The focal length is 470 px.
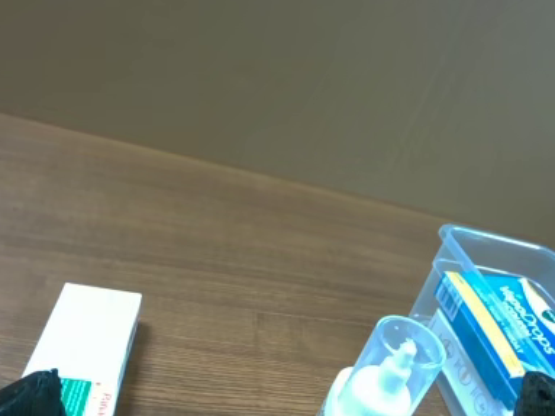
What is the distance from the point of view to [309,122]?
0.601m

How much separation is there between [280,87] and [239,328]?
321mm

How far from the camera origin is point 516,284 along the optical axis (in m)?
0.381

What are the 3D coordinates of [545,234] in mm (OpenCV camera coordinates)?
(426, 41, 729)

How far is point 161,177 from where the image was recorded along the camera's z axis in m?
0.538

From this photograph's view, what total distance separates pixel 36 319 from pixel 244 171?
0.349 metres

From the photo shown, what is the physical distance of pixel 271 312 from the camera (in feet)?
1.280

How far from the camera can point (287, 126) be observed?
60.2cm

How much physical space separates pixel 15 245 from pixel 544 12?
61.2cm

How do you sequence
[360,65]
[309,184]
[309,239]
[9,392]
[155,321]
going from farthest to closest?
[309,184], [360,65], [309,239], [155,321], [9,392]

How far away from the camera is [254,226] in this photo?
0.505 m

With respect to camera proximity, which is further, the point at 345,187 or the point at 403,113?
the point at 345,187

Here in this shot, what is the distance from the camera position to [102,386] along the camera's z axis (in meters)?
0.246

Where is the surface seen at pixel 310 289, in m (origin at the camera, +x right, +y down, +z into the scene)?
(0.031, 0.076, 0.436)

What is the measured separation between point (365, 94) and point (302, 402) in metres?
0.398

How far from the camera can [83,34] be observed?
1.730ft

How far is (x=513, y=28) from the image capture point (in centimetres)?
56.2

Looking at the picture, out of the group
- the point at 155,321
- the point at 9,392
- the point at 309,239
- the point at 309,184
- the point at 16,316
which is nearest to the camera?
the point at 9,392

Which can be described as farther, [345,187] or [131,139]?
[345,187]

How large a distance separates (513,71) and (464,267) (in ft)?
1.142

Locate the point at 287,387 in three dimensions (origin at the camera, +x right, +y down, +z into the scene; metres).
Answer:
(0.007, 0.126, 0.324)

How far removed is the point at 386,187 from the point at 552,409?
593 millimetres

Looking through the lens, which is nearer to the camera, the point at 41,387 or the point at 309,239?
the point at 41,387
